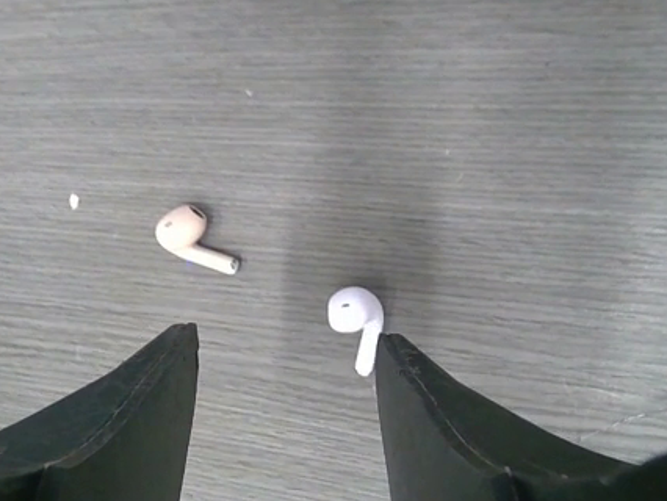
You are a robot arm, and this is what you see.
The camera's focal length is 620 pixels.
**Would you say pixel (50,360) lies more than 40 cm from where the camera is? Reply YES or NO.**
NO

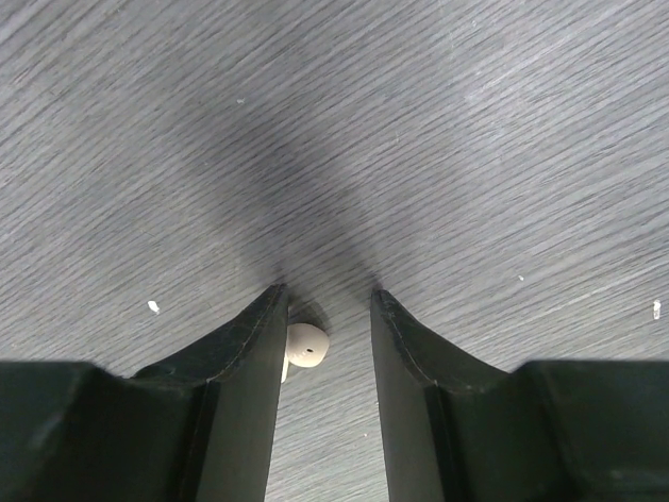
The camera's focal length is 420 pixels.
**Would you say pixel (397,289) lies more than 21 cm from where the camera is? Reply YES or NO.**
NO

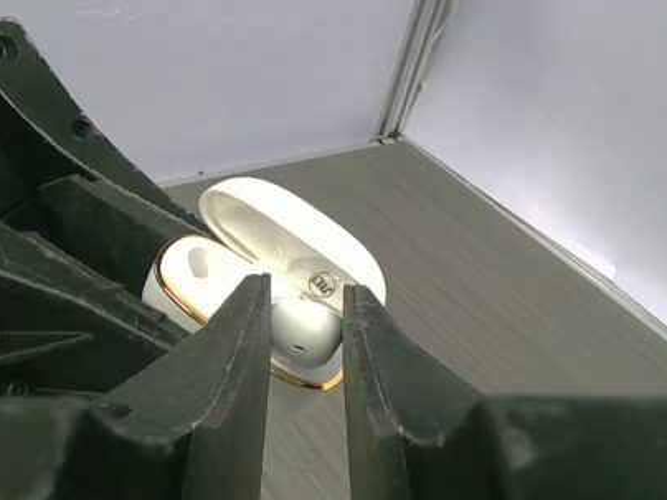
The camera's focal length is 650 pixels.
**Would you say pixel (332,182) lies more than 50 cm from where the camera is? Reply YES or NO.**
YES

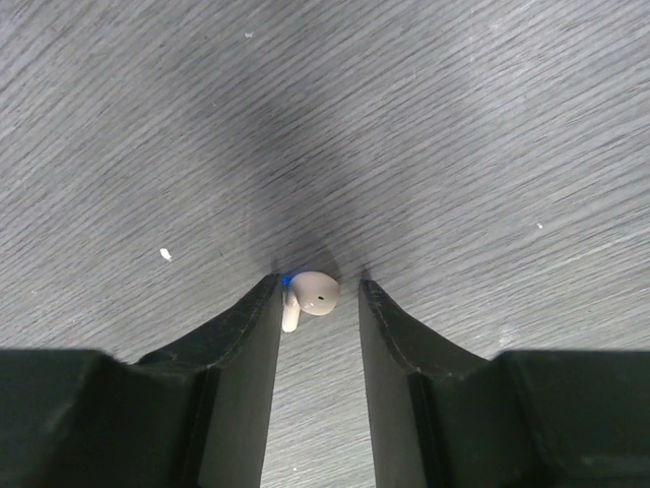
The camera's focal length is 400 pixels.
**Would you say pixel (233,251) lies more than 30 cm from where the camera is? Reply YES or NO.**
NO

